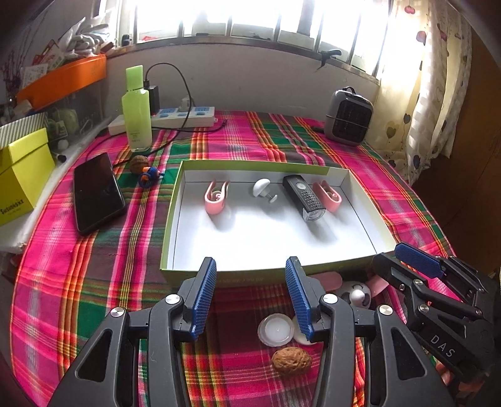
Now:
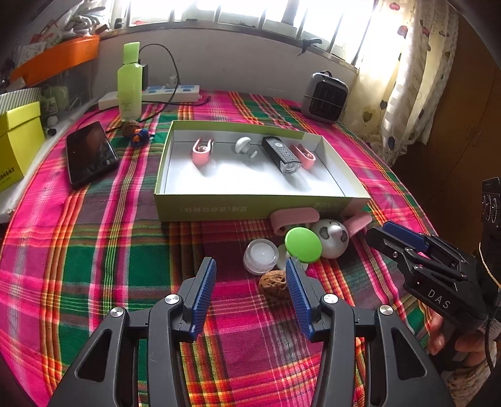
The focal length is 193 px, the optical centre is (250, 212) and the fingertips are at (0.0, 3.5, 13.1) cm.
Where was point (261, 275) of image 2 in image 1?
[274, 350]
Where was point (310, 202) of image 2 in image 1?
[334, 267]
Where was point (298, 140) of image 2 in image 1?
[322, 176]
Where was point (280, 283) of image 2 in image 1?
[291, 365]
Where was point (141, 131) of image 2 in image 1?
[149, 170]
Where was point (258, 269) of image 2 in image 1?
[272, 345]
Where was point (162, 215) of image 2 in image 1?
[171, 283]
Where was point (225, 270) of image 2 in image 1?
[238, 340]
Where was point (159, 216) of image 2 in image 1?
[169, 283]
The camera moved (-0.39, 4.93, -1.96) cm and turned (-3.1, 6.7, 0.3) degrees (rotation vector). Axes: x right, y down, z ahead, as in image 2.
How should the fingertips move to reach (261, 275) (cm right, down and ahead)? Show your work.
Same point in image 1: (274, 350)
Lens distortion: too large to triangulate
Depth ≈ 15.7 cm
Right of the camera ≈ 0.9 cm
Down from the camera ≈ 5.3 cm
From the fingertips = (right, down, depth) - fingertips = (0.9, 5.3, 15.7) - (0.0, 3.5, 13.1) = (0.9, 1.8, 2.6) cm
Between the fingers? no
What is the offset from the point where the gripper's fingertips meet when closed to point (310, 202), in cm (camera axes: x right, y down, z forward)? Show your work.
Same point in image 1: (334, 267)
Lens distortion: too large to triangulate
Depth ≈ 18.5 cm
Right of the camera ≈ 6.0 cm
Down from the camera ≈ -1.0 cm
From the fingertips = (right, down, depth) - fingertips = (6.0, -1.0, 18.5) - (0.0, 3.5, 13.1) = (6.0, -4.5, 5.4) cm
Between the fingers? no
